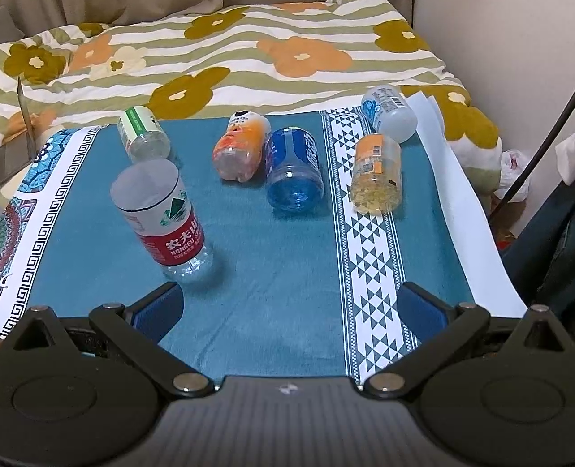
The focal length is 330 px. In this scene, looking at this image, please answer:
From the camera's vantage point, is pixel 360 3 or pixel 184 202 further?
pixel 360 3

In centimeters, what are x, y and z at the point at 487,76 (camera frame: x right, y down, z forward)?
(64.6, -48.7, 84.2)

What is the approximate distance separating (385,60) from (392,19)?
32.1cm

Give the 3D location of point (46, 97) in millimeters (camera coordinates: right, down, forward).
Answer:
(-925, -498, 953)

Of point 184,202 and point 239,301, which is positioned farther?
point 239,301

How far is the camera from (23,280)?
351 millimetres

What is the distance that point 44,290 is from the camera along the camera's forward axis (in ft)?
1.132

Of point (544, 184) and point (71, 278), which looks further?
point (544, 184)

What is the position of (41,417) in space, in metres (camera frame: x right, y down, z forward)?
(-0.042, 0.033, 0.040)

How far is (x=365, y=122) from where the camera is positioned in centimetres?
48.1

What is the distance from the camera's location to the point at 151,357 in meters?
0.066

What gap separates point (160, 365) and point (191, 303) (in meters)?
0.288

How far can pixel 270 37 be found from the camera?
0.964 m

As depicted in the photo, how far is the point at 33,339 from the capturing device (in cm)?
6.9

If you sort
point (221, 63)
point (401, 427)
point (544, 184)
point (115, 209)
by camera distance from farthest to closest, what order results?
point (221, 63) > point (544, 184) > point (115, 209) > point (401, 427)

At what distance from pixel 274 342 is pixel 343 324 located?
0.070m

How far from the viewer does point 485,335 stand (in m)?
0.078

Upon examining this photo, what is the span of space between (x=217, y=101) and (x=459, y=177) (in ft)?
2.059

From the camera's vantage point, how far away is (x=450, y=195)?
13.46 inches

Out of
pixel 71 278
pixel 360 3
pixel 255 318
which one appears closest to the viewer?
pixel 255 318

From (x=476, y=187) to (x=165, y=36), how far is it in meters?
1.238

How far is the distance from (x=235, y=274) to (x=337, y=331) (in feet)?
0.401

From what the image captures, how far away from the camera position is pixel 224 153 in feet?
1.260
